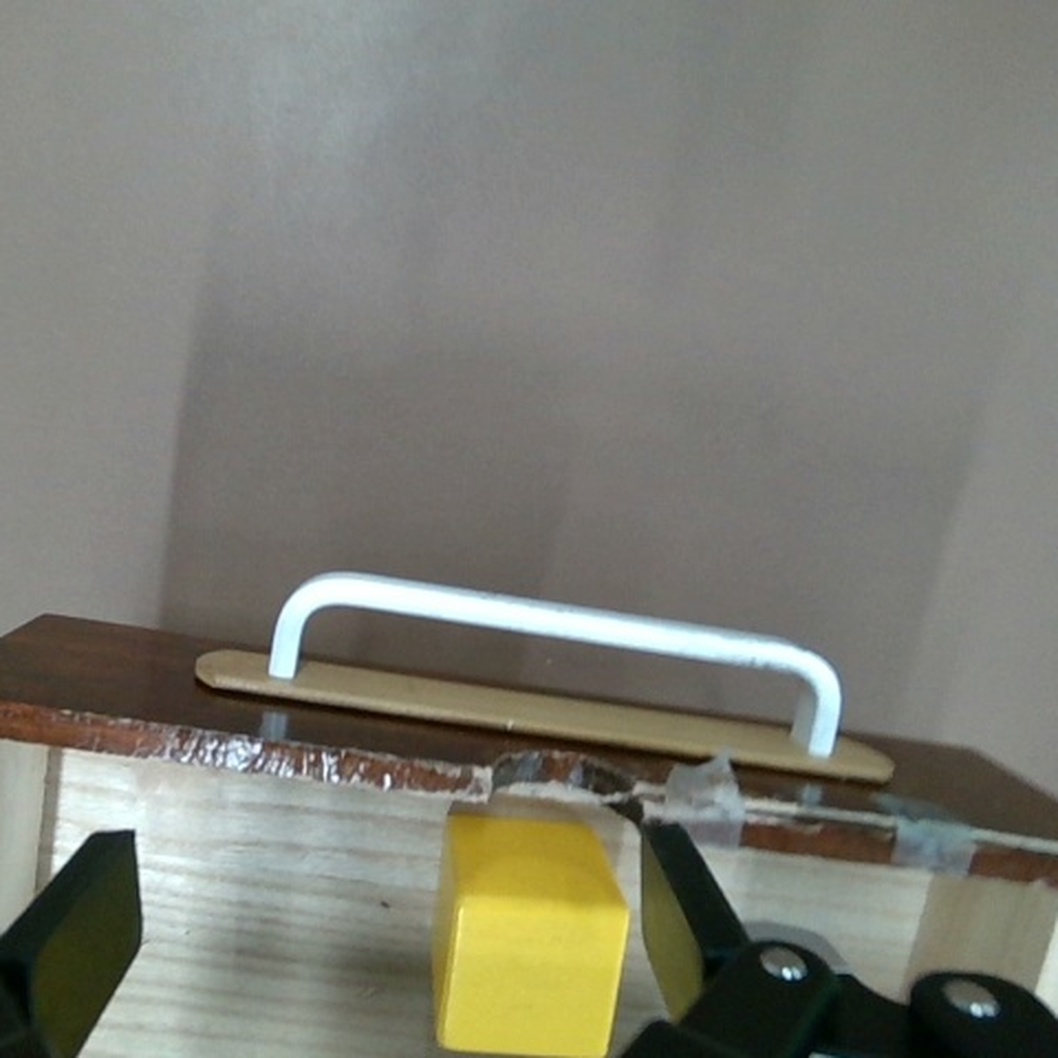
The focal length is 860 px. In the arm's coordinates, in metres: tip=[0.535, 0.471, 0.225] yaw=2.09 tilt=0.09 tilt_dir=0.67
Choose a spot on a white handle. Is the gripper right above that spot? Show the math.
White handle: pixel (331, 589)
Spot straight below the gripper: (398, 720)
Offset right in the image ≈ -0.019 m
Offset up in the image ≈ 0.028 m
Image right, in the arm's axes = (cos(yaw), sin(yaw)) = (cos(2.09), sin(2.09)) = (-0.496, 0.868)
Image up, in the arm's axes = (-sin(yaw), cos(yaw)) = (-0.868, -0.496)
Move = offset right · image right + offset up · image up = -0.019 · (-0.496, 0.868) + 0.028 · (-0.868, -0.496) = (-0.015, -0.030) m
New position = tip + move = (0.535, 0.471) + (-0.015, -0.030) = (0.520, 0.441) m
Distance to move = √((-0.015)² + (-0.030)²) = 0.034 m
Lined up (within 0.02 m)? 0.034 ≥ 0.02, so no
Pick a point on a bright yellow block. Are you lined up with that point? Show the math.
Bright yellow block: pixel (532, 909)
Spot straight below the gripper: (398, 720)
Offset right in the image ≈ 0.034 m
Offset up in the image ≈ -0.059 m
Image right, in the arm's axes = (cos(yaw), sin(yaw)) = (cos(2.09), sin(2.09)) = (-0.496, 0.868)
Image up, in the arm's axes = (-sin(yaw), cos(yaw)) = (-0.868, -0.496)
Move = offset right · image right + offset up · image up = 0.034 · (-0.496, 0.868) + (-0.059) · (-0.868, -0.496) = (0.034, 0.059) m
New position = tip + move = (0.535, 0.471) + (0.034, 0.059) = (0.569, 0.530) m
Distance to move = √(0.034² + 0.059²) = 0.068 m
Lined up (within 0.02 m)? 0.068 ≥ 0.02, so no
